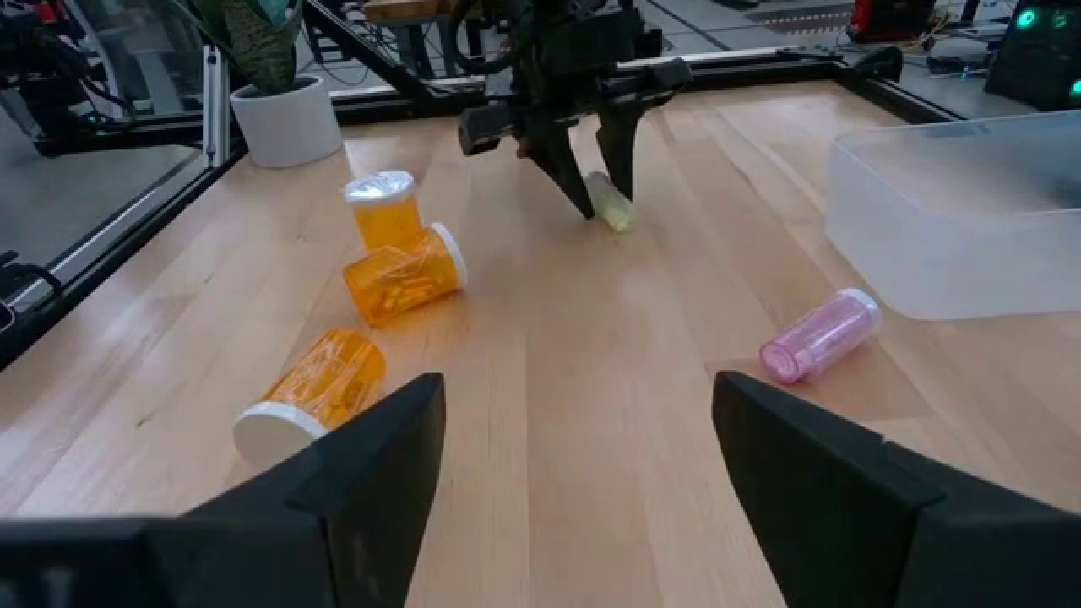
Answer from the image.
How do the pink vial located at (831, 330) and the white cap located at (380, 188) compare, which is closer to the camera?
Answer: The pink vial is closest.
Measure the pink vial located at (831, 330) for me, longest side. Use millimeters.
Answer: around 67 mm
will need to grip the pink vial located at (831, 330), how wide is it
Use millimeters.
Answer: 26 mm wide.
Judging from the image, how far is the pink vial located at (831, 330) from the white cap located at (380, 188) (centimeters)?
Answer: roughly 27.0 cm
